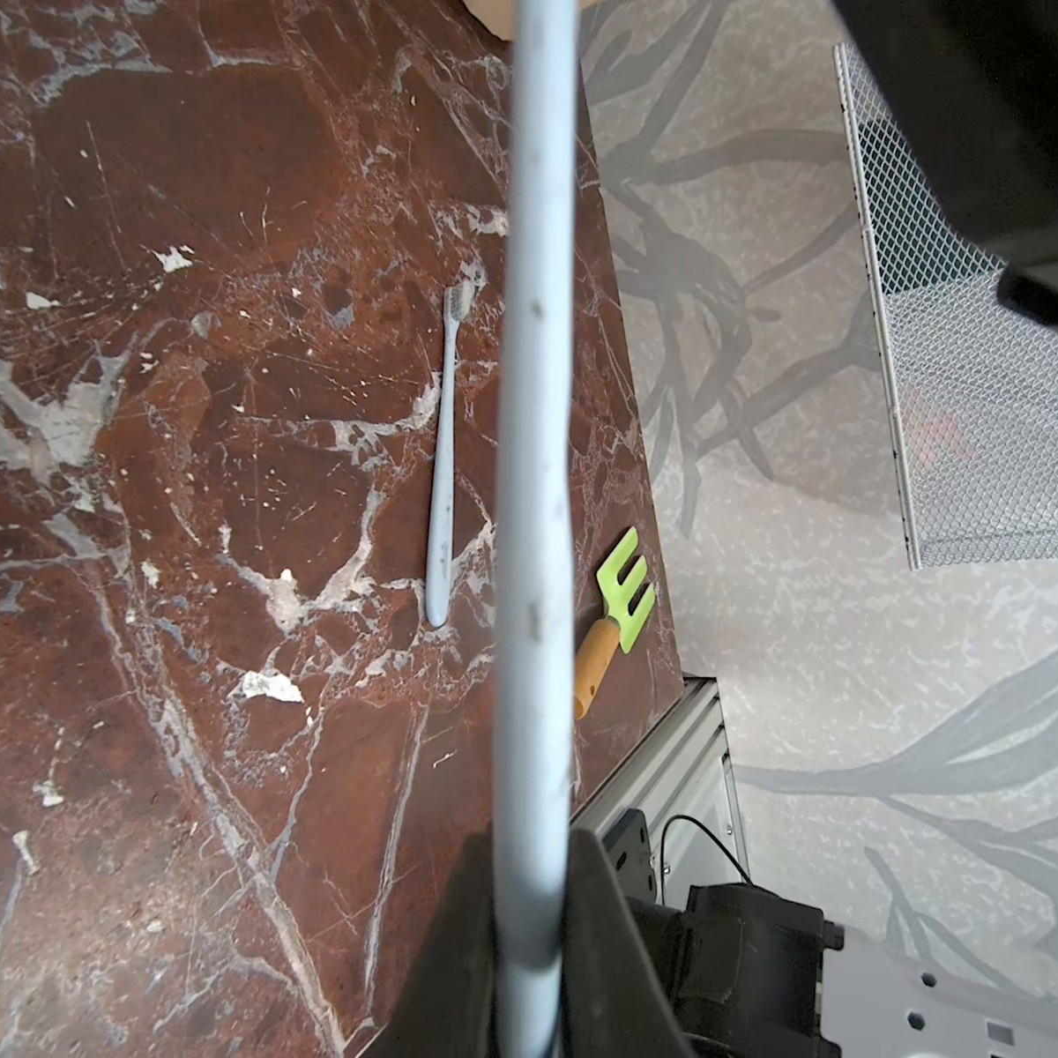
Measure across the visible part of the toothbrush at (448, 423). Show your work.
True size ≈ 18.3 cm
Edges: (433, 625), (460, 283)
Apparent size = √((460 − 433)² + (625 − 283)²) = 343 px
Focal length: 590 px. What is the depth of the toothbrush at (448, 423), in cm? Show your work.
Distance = focal length × true size ÷ apparent size = 590 × 18.3 ÷ 343 = 31.5 cm
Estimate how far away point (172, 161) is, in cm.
22.9
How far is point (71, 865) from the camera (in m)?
0.180
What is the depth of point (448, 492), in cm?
32.3
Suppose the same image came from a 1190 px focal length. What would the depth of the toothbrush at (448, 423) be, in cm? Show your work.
Distance = focal length × true size ÷ apparent size = 1190 × 18.3 ÷ 343 = 63.5 cm
